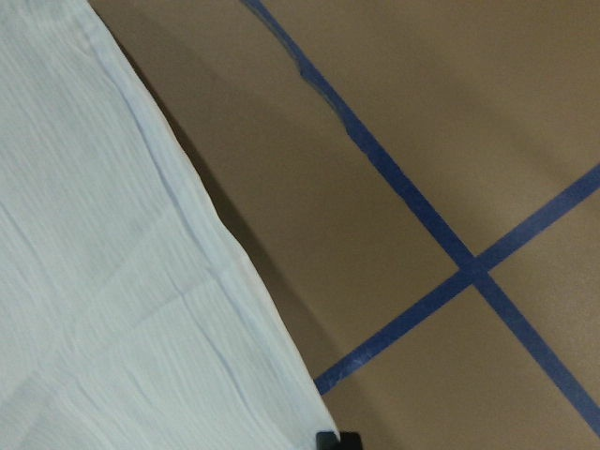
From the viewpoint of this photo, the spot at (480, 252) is 0.233 m away.
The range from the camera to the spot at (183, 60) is 0.250 m.
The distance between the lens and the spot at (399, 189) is 0.237 m.
